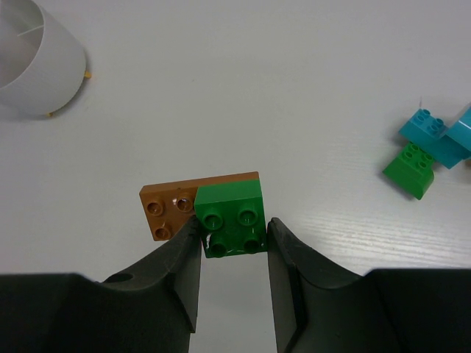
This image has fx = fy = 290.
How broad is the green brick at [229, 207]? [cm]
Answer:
Just about 2.9 cm.
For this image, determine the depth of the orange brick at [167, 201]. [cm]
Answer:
Somewhere near 14.7 cm.
